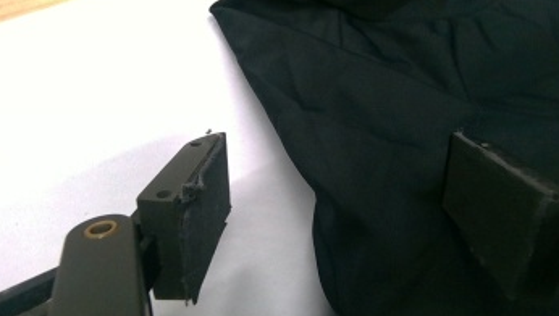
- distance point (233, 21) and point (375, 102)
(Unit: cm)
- 6.5 centimeters
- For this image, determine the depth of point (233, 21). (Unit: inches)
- 5.3 inches
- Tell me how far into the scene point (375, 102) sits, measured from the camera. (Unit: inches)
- 4.3 inches
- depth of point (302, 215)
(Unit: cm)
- 10.9 centimeters
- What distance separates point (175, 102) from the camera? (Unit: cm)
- 13.3 centimeters
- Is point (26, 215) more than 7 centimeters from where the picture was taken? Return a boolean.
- True
